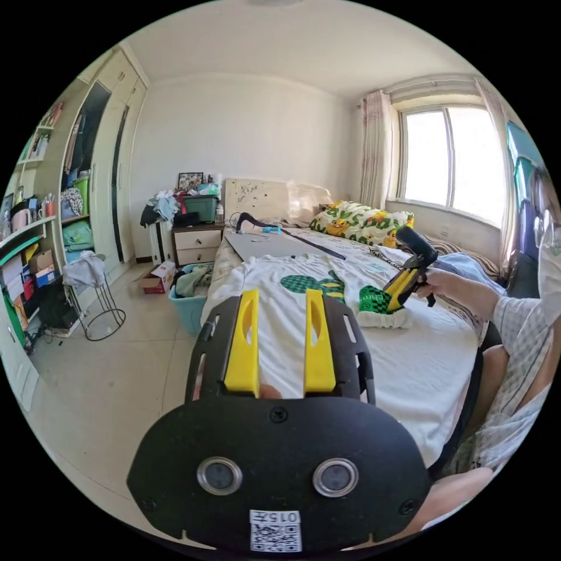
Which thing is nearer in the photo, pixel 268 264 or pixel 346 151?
pixel 268 264

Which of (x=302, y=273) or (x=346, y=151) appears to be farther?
(x=346, y=151)

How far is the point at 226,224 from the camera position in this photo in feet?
6.15

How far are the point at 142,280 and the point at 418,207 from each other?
3.31 m

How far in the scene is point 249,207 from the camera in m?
2.21

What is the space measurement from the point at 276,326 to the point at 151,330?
1.15m

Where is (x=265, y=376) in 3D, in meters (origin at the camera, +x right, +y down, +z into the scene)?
(-0.025, 0.131, 0.215)

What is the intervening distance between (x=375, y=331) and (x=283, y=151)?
2.82m

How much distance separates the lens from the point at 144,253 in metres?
2.05

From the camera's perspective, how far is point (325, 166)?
233.5cm

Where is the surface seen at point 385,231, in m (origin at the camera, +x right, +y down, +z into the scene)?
(1.008, -0.539, 1.365)

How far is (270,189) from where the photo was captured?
7.341 ft

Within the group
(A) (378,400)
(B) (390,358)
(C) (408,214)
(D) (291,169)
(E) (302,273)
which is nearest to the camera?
(A) (378,400)

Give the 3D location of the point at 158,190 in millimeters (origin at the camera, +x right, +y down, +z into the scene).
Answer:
(-1855, -1423, 1749)

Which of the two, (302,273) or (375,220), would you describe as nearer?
(302,273)

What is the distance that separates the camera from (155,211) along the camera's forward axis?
1391 millimetres

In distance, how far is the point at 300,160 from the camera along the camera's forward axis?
2.19 m

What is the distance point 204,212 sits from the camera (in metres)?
1.83

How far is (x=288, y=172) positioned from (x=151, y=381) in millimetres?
2942

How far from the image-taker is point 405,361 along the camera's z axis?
238 mm

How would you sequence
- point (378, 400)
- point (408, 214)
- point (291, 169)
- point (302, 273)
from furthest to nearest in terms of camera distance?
point (291, 169), point (408, 214), point (302, 273), point (378, 400)

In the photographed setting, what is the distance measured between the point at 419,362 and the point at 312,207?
274.4 cm

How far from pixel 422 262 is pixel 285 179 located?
260.4 centimetres
